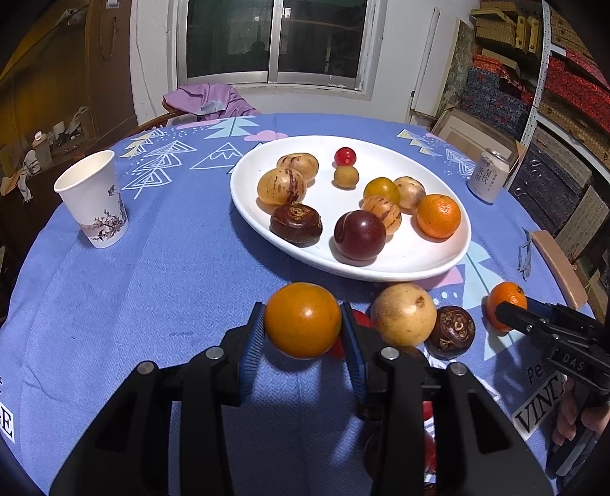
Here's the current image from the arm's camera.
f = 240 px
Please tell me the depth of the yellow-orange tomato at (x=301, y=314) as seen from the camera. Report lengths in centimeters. 9.9
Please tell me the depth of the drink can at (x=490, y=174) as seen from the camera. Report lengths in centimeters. 28.7
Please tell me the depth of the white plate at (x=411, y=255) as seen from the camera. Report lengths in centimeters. 19.9
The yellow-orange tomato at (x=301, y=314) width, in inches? 1.4
